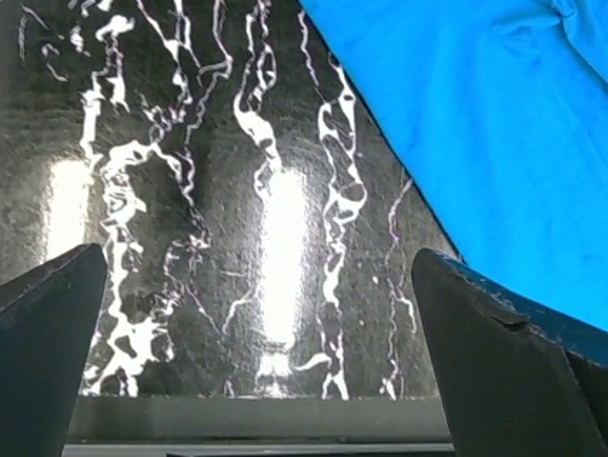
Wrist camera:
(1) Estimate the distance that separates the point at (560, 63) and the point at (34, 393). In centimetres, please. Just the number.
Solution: 39.3
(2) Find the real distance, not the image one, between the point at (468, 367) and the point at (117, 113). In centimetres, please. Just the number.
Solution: 27.3
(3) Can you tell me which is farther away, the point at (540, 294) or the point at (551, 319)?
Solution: point at (540, 294)
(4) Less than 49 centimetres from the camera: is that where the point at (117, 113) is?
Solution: Yep.
